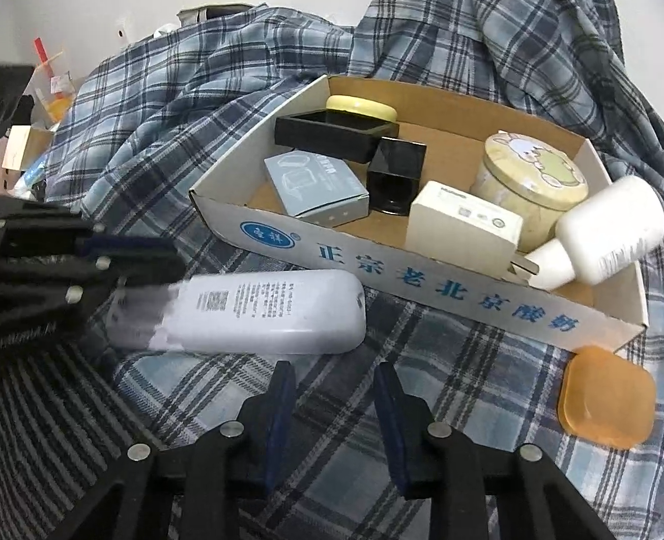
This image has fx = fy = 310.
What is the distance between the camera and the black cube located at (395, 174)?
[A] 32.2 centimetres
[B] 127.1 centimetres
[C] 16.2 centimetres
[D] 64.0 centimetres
[C] 16.2 centimetres

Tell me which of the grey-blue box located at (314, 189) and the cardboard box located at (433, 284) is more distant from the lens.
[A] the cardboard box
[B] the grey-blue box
[B] the grey-blue box

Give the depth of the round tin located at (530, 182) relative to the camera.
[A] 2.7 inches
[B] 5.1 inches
[B] 5.1 inches

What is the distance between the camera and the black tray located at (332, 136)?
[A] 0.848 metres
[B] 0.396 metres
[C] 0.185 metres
[C] 0.185 metres

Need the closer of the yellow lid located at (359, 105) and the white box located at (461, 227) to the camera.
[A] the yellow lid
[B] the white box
[B] the white box

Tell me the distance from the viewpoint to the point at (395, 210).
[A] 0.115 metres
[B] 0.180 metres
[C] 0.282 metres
[B] 0.180 metres

